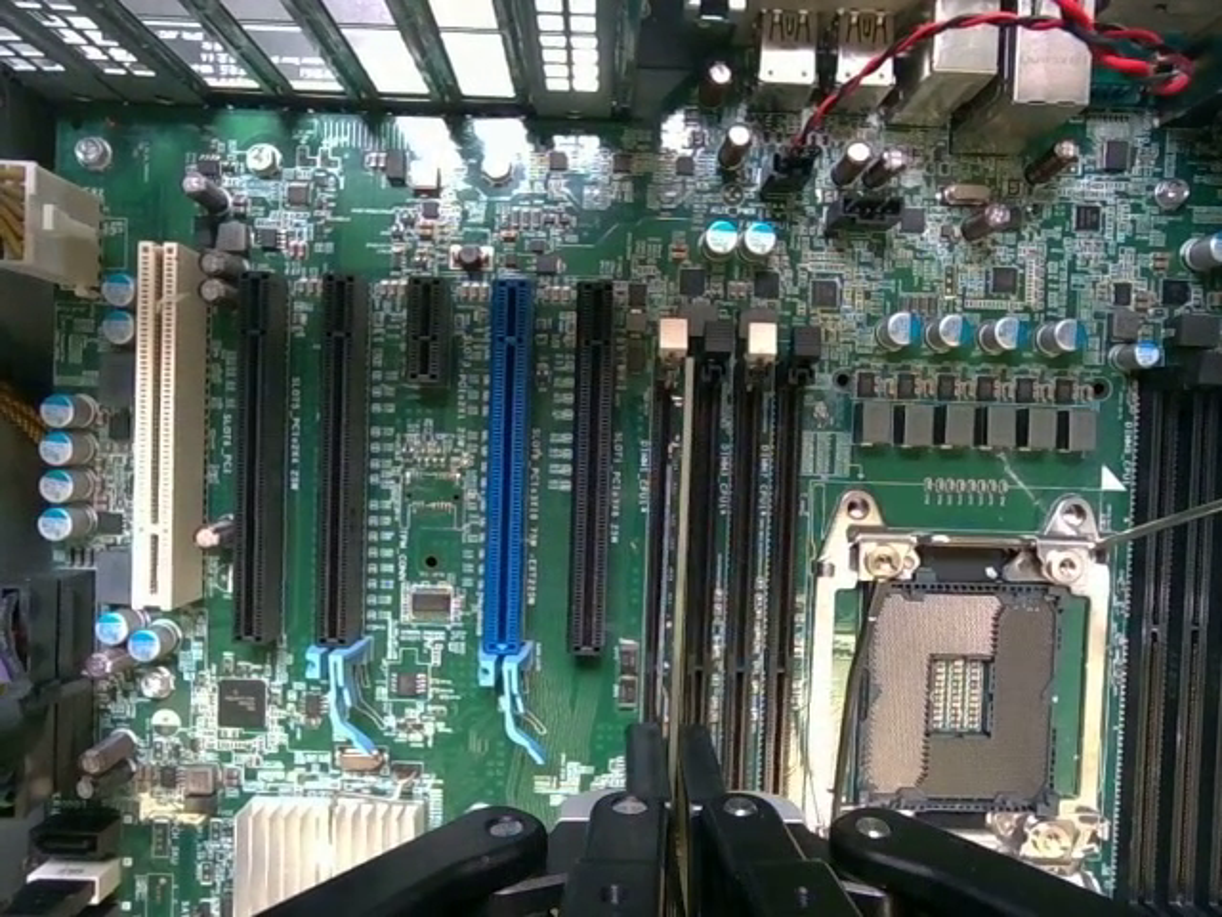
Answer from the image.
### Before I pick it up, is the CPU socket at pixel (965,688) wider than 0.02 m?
yes

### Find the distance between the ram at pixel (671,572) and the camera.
0.190 m

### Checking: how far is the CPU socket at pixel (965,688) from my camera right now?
0.192 m

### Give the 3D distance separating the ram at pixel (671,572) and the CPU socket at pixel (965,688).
0.082 m

